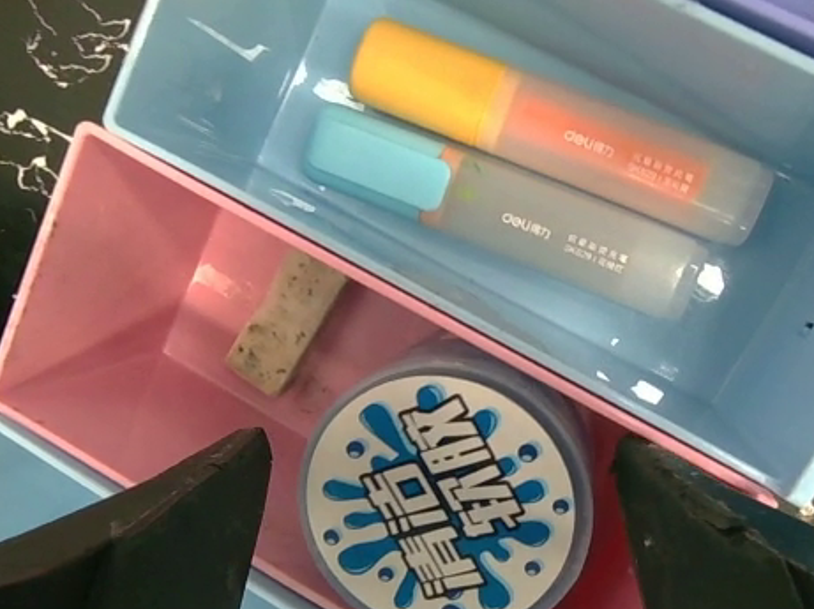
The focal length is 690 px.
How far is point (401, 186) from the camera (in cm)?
19.1
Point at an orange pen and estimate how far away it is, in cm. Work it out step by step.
Location: (572, 136)
Opposite edges: (357, 52), (759, 210)
Apparent span = √((759 − 357)² + (210 − 52)²) = 432 px
Physical span ≈ 11.7 cm
Distance = focal length × physical span / apparent span = 690 × 11.7 / 432 = 18.7 cm
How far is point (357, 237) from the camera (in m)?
0.188
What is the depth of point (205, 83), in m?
0.172
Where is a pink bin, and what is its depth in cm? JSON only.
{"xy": [149, 272], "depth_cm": 20.2}
